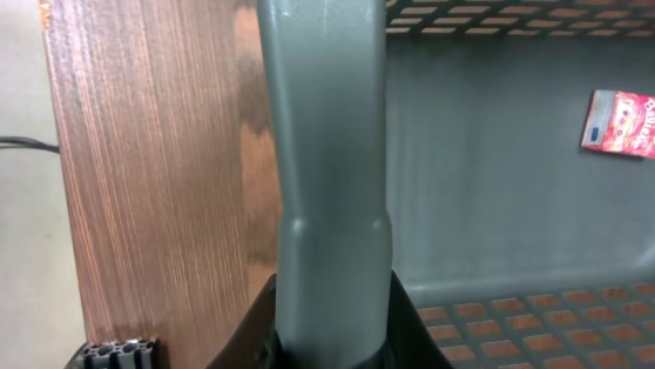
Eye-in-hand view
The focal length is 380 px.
Question: Given a maximum fingertip travel of 20 centimeters, is the basket at (540, 240) out of reach of the gripper?
(A) No
(B) Yes
Answer: B

Question: Should the gripper translate right or left in the image frame to increase separation from the orange-red snack packet?
(A) left
(B) right
Answer: A

Question: Compared to the basket at (540, 240), is the orange-red snack packet down or up on screen?
(A) up
(B) down
Answer: A

